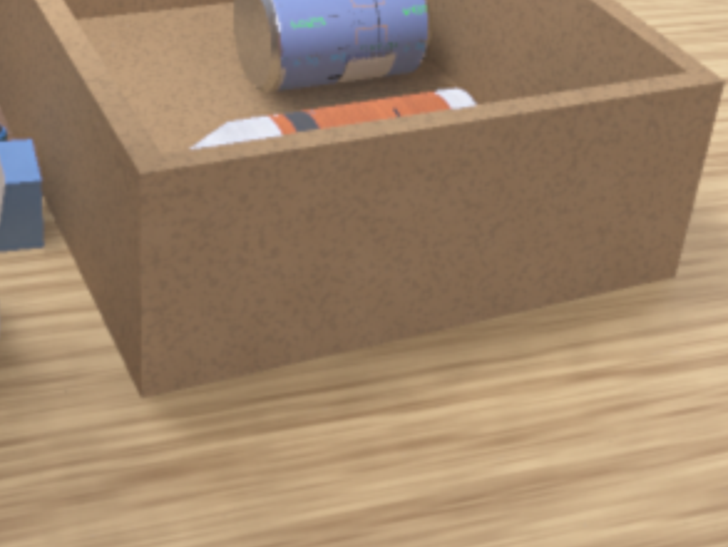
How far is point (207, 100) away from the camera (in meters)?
0.856

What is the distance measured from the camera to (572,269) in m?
0.706

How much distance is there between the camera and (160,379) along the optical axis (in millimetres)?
626

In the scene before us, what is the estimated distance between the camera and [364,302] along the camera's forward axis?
2.146 feet

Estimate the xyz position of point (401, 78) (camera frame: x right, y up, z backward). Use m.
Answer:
(0.025, 0.129, -0.903)

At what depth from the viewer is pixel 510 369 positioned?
2.199ft

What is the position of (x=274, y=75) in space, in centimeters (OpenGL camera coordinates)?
(-5.5, 12.2, -83.8)

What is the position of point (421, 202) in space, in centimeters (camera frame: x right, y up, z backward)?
(2.7, 3.3, -63.4)

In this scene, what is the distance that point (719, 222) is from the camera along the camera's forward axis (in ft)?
2.617

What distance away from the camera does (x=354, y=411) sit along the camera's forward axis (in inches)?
25.01

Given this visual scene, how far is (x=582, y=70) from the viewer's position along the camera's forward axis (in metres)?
0.765

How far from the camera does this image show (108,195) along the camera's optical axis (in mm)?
617
